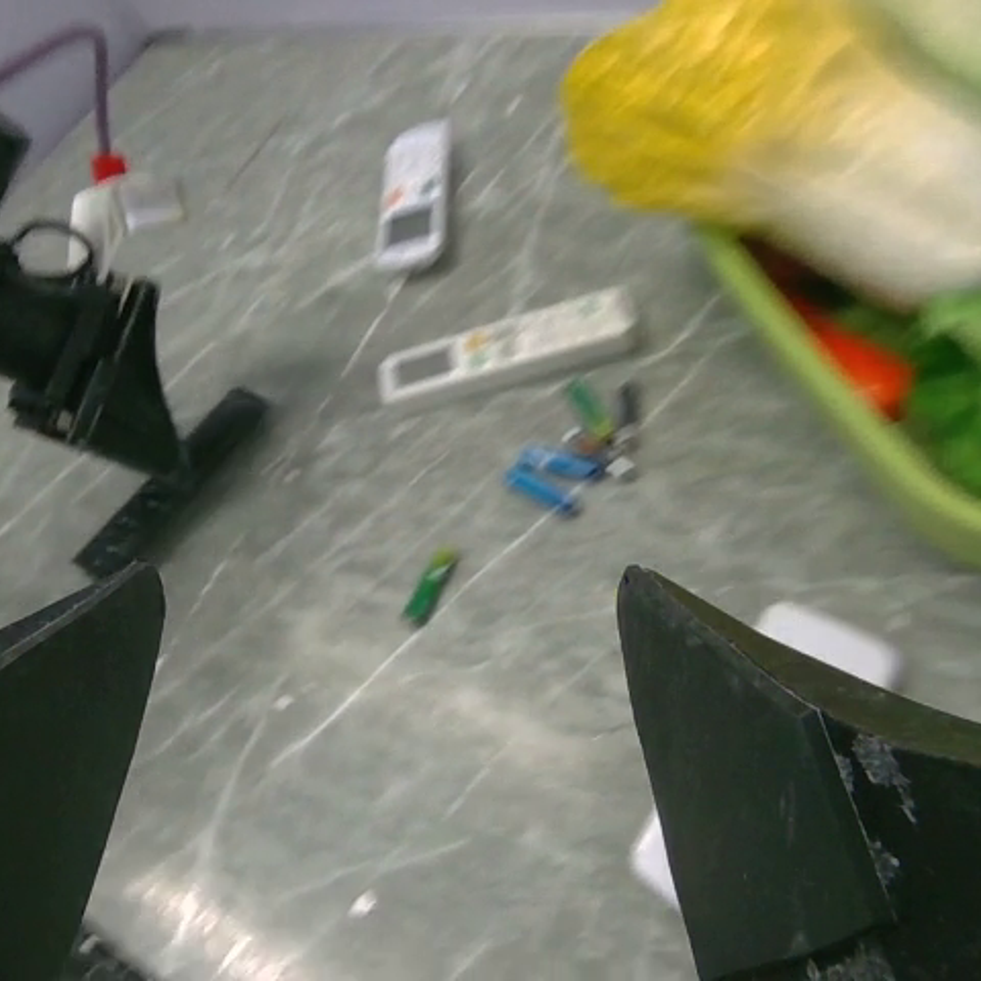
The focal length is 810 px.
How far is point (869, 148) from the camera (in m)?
0.318
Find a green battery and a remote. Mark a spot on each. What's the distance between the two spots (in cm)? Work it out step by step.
Green battery: pixel (422, 608), depth ≈ 41.2 cm
Remote: pixel (571, 336), depth ≈ 46.0 cm
Difference across the image ≈ 17.1 cm
Depth difference = 46.0 - 41.2 = 4.8 cm
Total distance = √(difference across the image² + depth difference²) = √(17.1² + 4.8²) = 17.8 cm
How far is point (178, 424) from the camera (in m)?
0.553
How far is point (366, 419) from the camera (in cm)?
50.1
